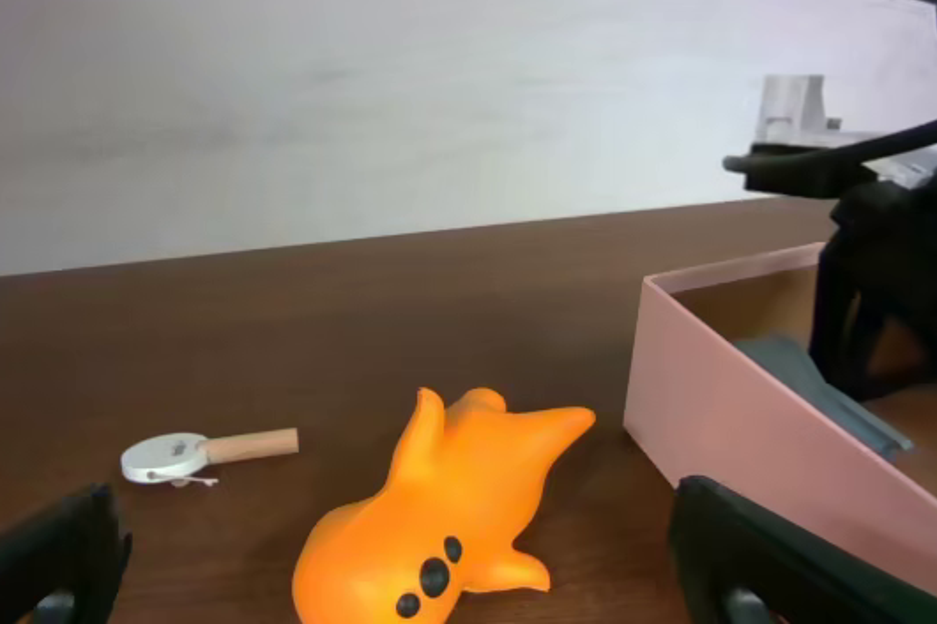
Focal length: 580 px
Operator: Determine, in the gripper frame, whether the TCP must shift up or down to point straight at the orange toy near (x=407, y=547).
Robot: down
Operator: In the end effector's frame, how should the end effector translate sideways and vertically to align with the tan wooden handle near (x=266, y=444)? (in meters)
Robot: left: 0.081 and down: 0.151
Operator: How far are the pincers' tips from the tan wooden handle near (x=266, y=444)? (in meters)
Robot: 0.263
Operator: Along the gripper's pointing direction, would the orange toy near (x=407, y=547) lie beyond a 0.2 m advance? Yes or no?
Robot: no
